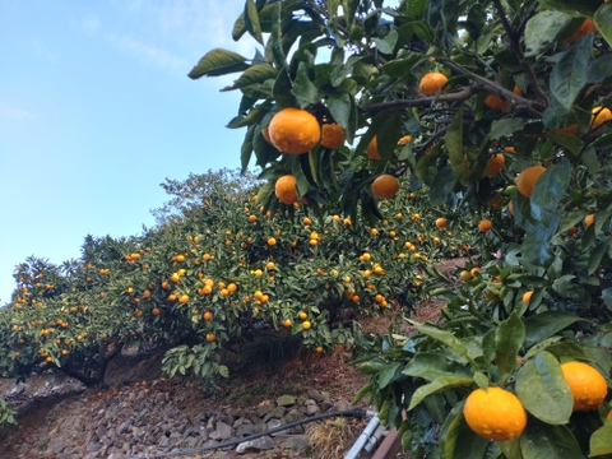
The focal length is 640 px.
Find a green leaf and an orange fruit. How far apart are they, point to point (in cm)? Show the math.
Green leaf: at (571, 72), depth ≈ 80.8 cm
Orange fruit: at (495, 413), depth ≈ 71.9 cm
Difference in the image plane ≈ 42.5 cm
Depth difference = 80.8 - 71.9 = 8.9 cm
Straight-line distance = √(difference in the image plane² + depth difference²) = √(42.5² + 8.9²) = 43.4 cm
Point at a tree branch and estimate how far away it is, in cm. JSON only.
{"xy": [425, 100], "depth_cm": 94.9}
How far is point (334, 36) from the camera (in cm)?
99.0
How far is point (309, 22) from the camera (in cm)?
102.8
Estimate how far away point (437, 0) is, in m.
0.949
